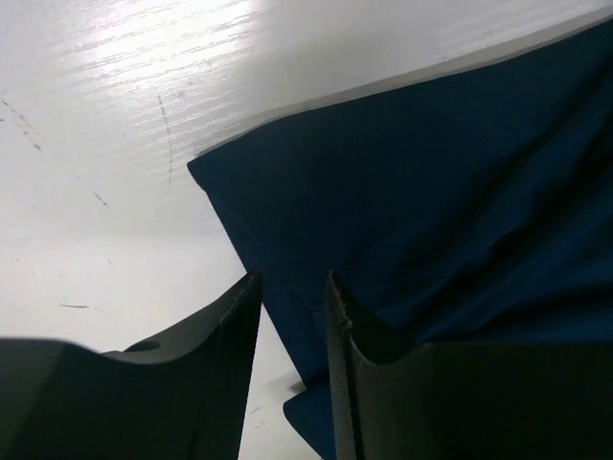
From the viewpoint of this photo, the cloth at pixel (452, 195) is sixteen centimetres away.
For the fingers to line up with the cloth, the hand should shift seven centimetres to the right.
